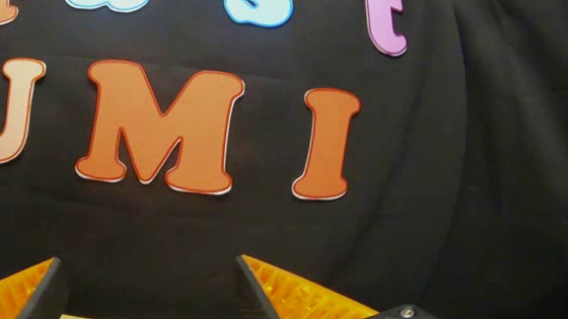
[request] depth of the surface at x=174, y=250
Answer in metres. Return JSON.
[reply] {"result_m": 0.709}
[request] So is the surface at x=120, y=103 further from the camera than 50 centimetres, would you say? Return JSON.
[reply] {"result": true}
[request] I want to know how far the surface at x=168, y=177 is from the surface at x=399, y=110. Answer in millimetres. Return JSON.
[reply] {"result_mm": 618}
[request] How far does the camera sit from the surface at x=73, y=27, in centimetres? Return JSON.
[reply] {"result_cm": 58.3}
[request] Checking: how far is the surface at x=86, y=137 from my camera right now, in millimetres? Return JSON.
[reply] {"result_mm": 623}
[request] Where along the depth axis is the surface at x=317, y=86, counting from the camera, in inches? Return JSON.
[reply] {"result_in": 30.5}
